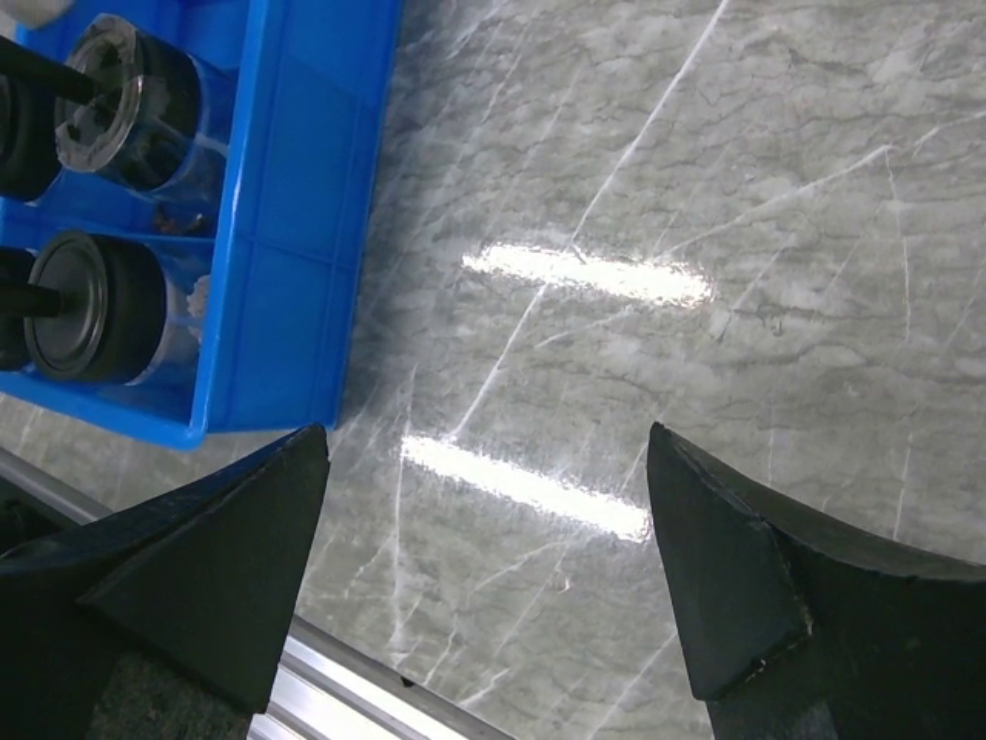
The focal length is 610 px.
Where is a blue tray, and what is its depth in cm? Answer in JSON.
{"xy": [313, 60], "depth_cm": 26.4}
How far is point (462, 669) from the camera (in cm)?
27.8
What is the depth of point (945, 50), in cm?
20.6
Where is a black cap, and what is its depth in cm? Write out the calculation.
Pixel: (103, 338)
Endpoints: (87, 382), (105, 236)
Span in pixels = √((105 - 87)² + (382 - 236)²) = 147 px
Actual span ≈ 5.8 cm
Distance from the camera = focal length · actual span / span in pixels = 610 · 5.8 / 147 = 24.1 cm
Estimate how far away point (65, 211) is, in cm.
34.2
